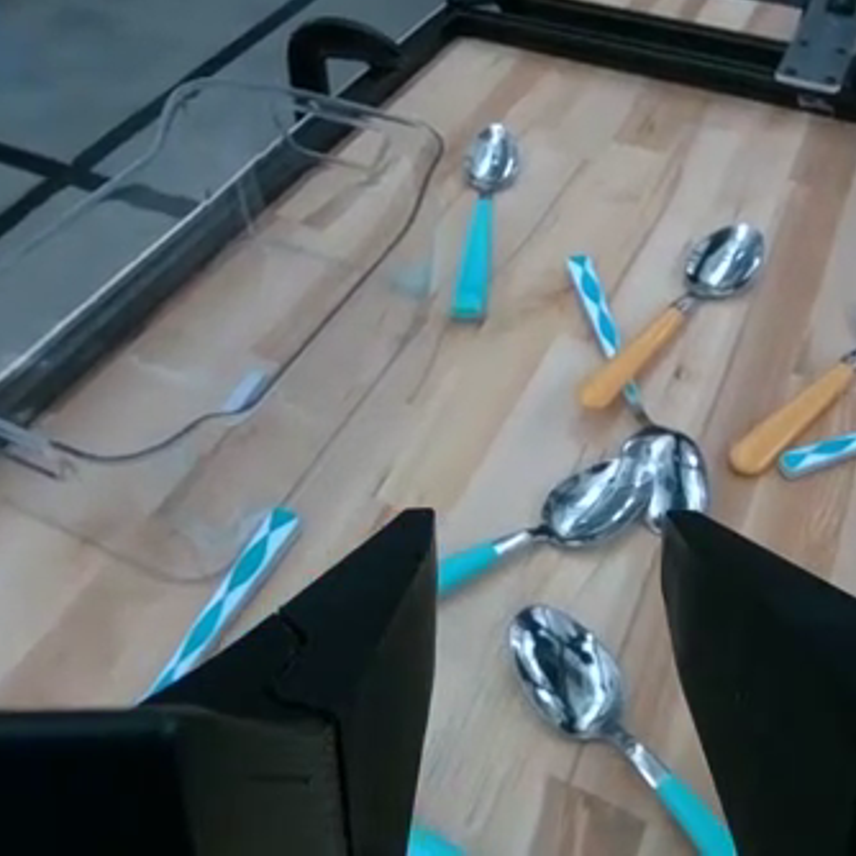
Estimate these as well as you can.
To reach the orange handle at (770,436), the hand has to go right.
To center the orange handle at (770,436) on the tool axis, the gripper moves 141 mm to the right and 108 mm down.
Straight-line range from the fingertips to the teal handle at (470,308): 385 mm.
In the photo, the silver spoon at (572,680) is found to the right of the gripper.
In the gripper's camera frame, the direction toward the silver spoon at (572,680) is down.
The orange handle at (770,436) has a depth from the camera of 429 mm.
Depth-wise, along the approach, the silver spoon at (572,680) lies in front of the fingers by 179 mm.
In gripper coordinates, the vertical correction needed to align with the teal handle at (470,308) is 59 mm down.
